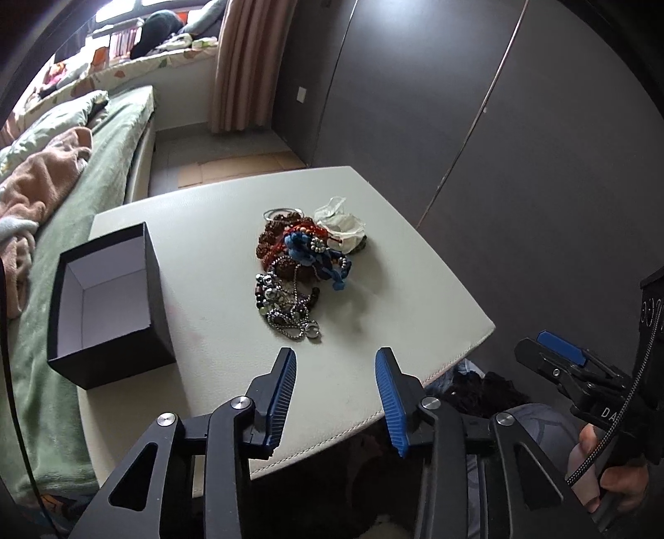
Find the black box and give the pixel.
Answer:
(106, 307)

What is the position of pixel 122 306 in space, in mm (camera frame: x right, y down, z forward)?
(-200, 17, 180)

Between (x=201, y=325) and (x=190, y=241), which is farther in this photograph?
(x=190, y=241)

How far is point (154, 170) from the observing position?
1.00 m

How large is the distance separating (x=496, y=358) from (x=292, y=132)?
1.49 metres

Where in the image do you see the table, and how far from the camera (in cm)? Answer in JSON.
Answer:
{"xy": [199, 249], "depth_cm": 24.6}

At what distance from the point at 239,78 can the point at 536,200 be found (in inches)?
61.80

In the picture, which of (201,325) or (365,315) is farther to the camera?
(365,315)

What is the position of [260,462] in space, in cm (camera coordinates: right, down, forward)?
(-5.1, 12.2, 14.3)

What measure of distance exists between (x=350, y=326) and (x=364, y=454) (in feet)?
1.52

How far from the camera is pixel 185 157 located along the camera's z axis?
3.670 ft

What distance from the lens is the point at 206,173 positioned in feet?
3.47

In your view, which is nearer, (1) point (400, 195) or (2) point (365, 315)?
(2) point (365, 315)

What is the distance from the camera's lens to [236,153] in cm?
122.9

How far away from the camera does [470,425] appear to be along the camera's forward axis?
68 millimetres

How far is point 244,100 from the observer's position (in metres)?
1.17

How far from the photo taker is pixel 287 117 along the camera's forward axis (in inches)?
50.69

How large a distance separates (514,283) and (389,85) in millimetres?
728

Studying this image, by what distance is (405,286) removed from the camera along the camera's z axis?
0.28m
